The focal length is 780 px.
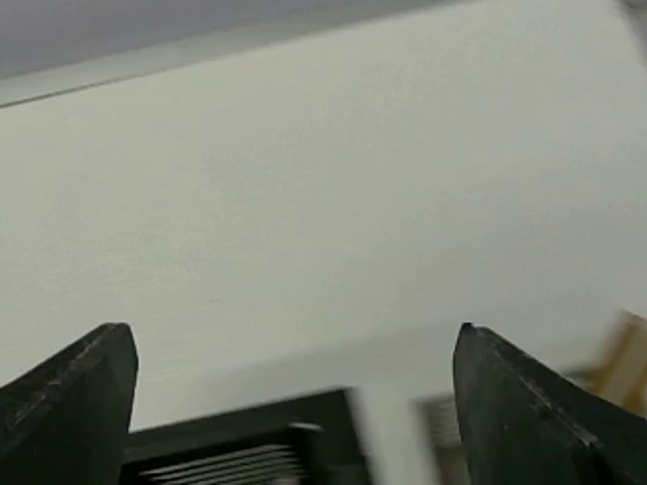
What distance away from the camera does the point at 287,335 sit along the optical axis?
41.1 cm

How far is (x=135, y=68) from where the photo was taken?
505mm

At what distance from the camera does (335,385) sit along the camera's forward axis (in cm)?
39.8

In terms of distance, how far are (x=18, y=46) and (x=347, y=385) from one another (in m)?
0.302

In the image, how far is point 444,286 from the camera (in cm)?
41.5

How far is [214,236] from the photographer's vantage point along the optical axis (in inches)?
17.38

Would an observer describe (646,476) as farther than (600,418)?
No

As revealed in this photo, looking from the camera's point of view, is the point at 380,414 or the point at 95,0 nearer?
the point at 380,414

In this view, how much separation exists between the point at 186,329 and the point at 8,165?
0.167 m

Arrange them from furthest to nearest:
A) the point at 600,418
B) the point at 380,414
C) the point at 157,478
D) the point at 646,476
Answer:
the point at 380,414
the point at 157,478
the point at 600,418
the point at 646,476

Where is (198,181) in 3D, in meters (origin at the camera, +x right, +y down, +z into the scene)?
(-0.074, -0.036, 0.459)

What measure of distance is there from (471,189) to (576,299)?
0.083 metres

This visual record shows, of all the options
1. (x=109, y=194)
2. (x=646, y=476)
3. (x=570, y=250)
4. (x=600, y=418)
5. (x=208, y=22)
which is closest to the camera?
(x=646, y=476)

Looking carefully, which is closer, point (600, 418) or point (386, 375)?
point (600, 418)

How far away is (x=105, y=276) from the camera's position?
43.7cm

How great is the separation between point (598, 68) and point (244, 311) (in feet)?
0.828

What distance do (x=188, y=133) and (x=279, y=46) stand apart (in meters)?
0.084

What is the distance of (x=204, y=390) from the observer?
0.403 m

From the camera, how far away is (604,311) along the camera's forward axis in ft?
1.313

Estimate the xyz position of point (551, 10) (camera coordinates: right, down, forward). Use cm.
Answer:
(14.1, -14.4, 48.7)

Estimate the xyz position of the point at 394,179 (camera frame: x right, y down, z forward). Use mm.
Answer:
(40, -36, 445)

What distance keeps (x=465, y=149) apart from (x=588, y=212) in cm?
7.6

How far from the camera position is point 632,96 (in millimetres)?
456
